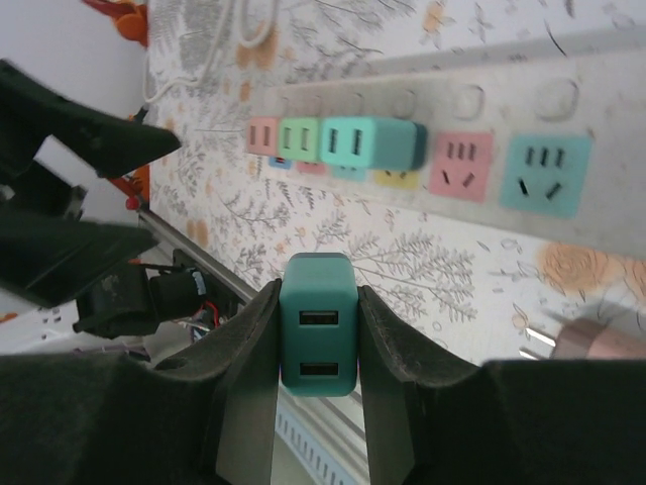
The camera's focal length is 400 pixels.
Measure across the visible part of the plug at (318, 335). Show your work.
Actual size ≈ 5.2 cm
Edges: (318, 253), (318, 396)
Size in the image = 396 − 253 = 143 px
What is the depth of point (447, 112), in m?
0.21
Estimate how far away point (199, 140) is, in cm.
52.6
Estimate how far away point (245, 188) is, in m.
0.44
